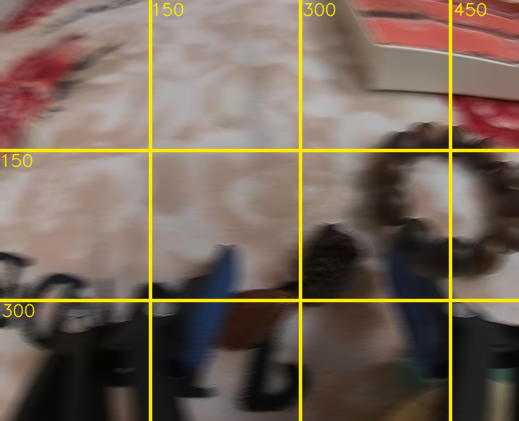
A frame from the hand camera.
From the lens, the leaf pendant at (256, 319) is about 12.0 cm away.
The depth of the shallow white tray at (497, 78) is 15.1 cm.
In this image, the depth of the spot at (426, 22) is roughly 23.3 cm.
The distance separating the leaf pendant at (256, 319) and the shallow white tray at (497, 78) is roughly 21.9 cm.
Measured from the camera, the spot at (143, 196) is 16.1 cm away.
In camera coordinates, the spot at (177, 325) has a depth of 7.8 cm.
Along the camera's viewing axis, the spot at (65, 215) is 16.0 cm out.
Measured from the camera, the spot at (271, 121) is 17.6 cm away.
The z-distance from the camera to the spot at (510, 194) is 12.2 cm.
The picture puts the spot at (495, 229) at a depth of 11.8 cm.
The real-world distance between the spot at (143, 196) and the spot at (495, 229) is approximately 18.6 cm.
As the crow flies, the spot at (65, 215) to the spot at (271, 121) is 14.2 cm.
